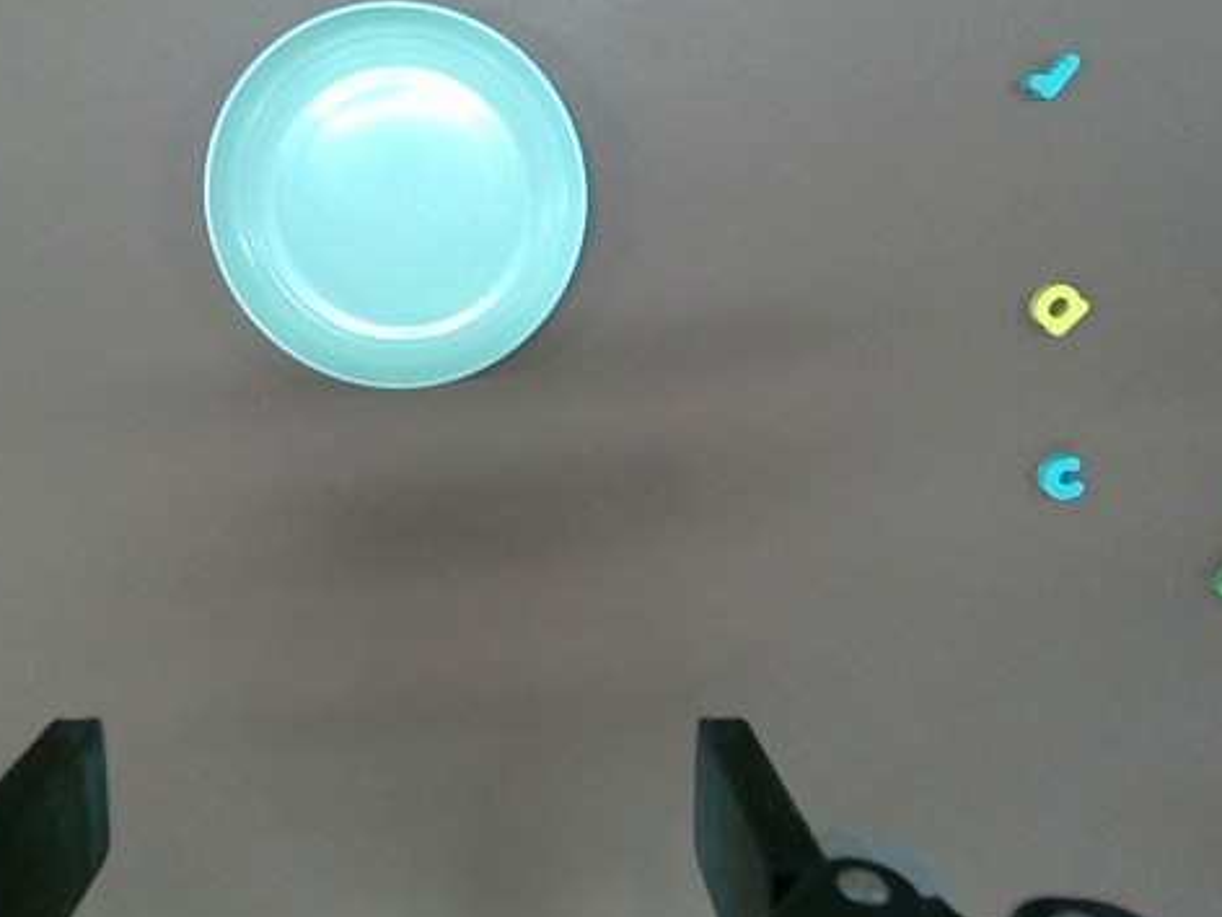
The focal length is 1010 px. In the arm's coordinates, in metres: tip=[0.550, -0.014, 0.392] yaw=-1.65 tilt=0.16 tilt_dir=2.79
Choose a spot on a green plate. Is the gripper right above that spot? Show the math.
Green plate: at (392, 167)
Spot straight below the gripper: (476, 303)
Gap right in the image ≈ -0.043 m
Gap up in the image ≈ 0.074 m
Image right, in the arm's axes = (cos(yaw), sin(yaw)) = (cos(-1.65), sin(-1.65)) = (-0.079, -0.997)
Image up, in the arm's axes = (-sin(yaw), cos(yaw)) = (0.997, -0.079)
Move = gap right · image right + gap up · image up = -0.043 · (-0.079, -0.997) + 0.074 · (0.997, -0.079) = (0.077, 0.037) m
New position = tip + move = (0.550, -0.014) + (0.077, 0.037) = (0.627, 0.023) m
Distance to move = √(0.077² + 0.037²) = 0.085 m
Lined up (within 0.02 m)? 0.085 ≥ 0.02, so no
